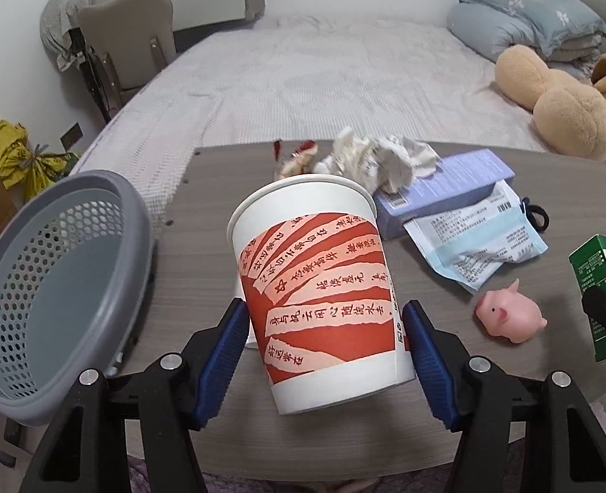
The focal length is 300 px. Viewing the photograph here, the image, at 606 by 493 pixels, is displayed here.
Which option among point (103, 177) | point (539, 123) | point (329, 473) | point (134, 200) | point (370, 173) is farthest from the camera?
point (539, 123)

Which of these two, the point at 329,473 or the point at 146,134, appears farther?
the point at 146,134

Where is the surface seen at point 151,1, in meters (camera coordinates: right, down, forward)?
(-0.589, -0.877, 0.713)

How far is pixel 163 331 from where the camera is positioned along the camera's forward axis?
19.0 centimetres

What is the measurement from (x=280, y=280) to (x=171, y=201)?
8.50 inches

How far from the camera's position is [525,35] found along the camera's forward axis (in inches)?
27.99

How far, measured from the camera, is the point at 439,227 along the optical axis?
0.20 meters

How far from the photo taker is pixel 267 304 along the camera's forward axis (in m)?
0.10

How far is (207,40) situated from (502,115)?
118.7 centimetres

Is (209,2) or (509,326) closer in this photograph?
(509,326)

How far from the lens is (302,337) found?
9.0 centimetres

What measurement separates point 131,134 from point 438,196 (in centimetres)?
62.6

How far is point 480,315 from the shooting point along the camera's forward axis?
0.565 ft

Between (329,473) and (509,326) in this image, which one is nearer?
(329,473)

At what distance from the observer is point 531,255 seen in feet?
0.63

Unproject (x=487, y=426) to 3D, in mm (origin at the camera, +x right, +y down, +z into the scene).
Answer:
(41, 42, 50)

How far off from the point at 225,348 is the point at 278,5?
5.910ft

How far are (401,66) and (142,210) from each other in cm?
83.4

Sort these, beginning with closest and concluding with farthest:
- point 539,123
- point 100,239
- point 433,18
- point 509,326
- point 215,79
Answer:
point 509,326
point 100,239
point 539,123
point 215,79
point 433,18

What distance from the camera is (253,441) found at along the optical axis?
0.15 m

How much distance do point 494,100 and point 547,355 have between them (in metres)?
0.74

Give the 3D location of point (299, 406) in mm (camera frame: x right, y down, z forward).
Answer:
(-2, 50, 83)

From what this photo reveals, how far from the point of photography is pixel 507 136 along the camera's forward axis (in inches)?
19.47
